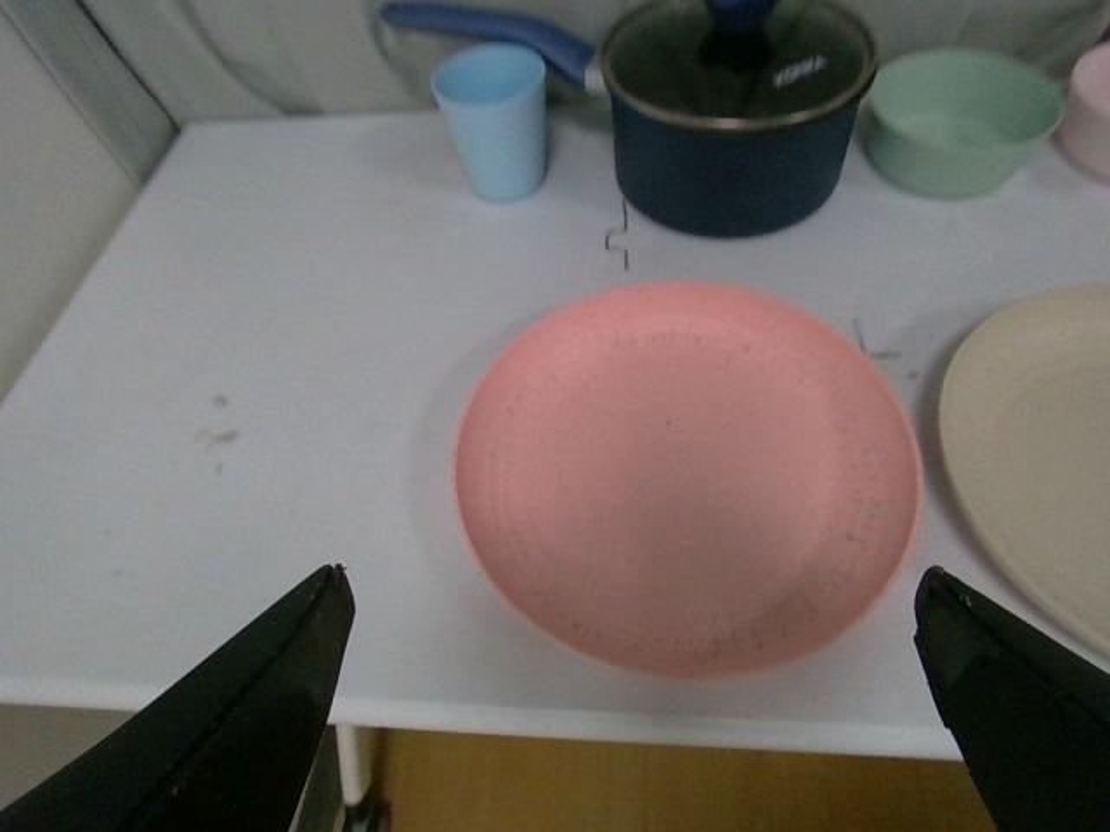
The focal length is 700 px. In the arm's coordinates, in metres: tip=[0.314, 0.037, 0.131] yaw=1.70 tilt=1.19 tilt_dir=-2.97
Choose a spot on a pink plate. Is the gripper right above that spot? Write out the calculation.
Pink plate: at (685, 472)
Where the gripper would land: (620, 822)
Offset right in the image ~ 0.042 m
Offset up in the image ~ 0.162 m
Image right, in the arm's axes = (cos(yaw), sin(yaw)) = (cos(1.70), sin(1.70)) = (-0.129, 0.992)
Image up, in the arm's axes = (-sin(yaw), cos(yaw)) = (-0.992, -0.129)
Move = offset right * image right + offset up * image up = 0.042 * (-0.129, 0.992) + 0.162 * (-0.992, -0.129) = (-0.166, 0.021) m
New position = tip + move = (0.314, 0.037) + (-0.166, 0.021) = (0.148, 0.058) m
Distance to move = sqrt((-0.166)**2 + 0.021**2) = 0.167 m
Lined up (within 0.02 m)? 0.167 >= 0.02, so no
